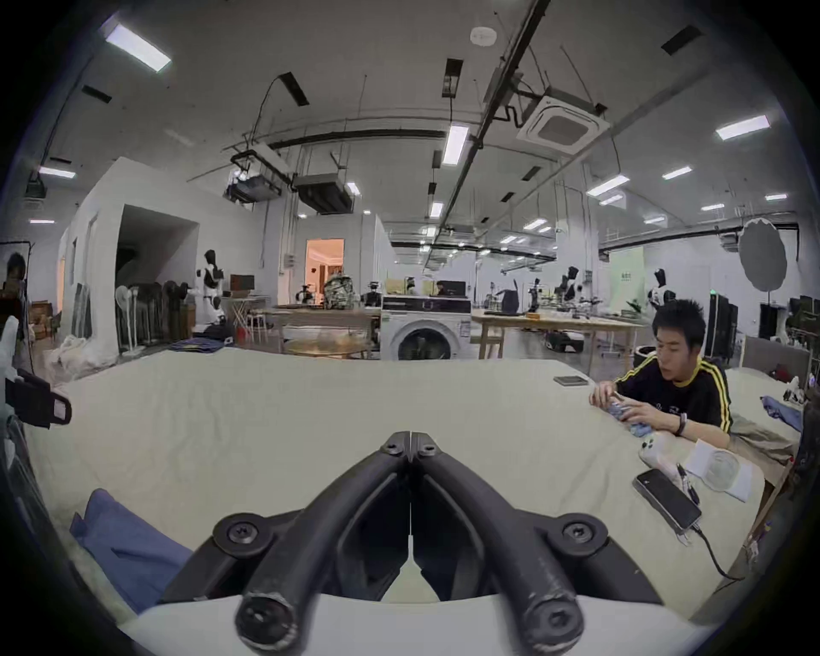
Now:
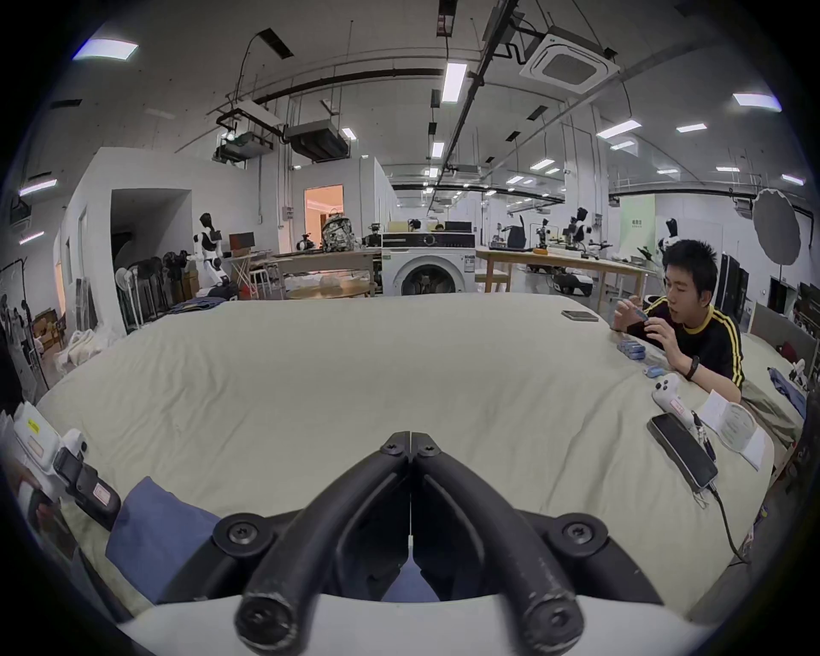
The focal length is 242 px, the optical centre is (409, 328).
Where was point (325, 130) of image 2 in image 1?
[332, 183]
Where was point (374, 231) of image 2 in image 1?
[373, 289]
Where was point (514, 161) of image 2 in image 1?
[508, 221]
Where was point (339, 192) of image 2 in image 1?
[340, 245]
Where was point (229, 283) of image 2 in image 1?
[226, 323]
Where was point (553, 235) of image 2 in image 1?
[545, 293]
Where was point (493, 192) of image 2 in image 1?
[487, 252]
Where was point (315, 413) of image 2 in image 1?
[326, 479]
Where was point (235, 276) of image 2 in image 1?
[232, 316]
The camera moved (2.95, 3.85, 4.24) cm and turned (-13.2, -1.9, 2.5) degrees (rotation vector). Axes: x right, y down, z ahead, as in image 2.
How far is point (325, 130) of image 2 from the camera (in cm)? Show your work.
Match in image 1: (332, 183)
Lens distortion: too large to triangulate
Depth by eye ~ 380.8 cm
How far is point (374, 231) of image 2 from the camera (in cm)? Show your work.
Match in image 1: (373, 289)
Lens distortion: small
With the camera's turn undone = (373, 289) rotated by (13.2, 1.9, -2.5) degrees = (376, 230)
Parallax in x = 376 - 374 = 2 px, too small to triangulate
Depth by eye ~ 277.3 cm
